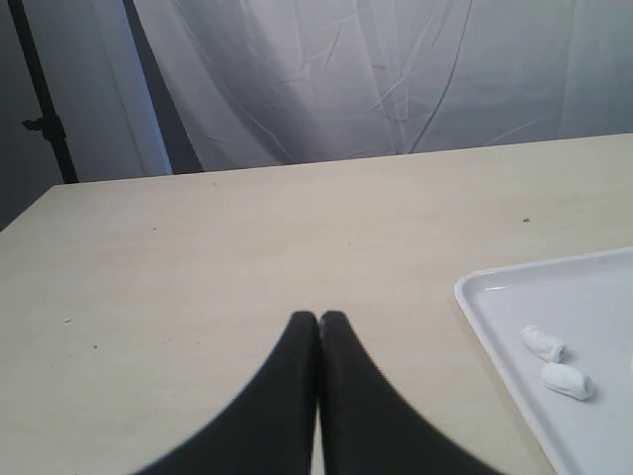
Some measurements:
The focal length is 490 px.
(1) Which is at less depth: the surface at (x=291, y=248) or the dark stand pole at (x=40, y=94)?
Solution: surface at (x=291, y=248)
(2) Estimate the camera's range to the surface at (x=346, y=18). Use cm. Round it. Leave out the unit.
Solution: 71
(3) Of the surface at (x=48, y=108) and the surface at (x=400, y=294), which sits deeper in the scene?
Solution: surface at (x=48, y=108)
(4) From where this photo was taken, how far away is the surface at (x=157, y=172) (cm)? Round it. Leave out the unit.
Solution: 93
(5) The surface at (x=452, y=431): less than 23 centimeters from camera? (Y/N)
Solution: N
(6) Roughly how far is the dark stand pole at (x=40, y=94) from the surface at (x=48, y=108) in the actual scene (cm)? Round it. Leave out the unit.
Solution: 2
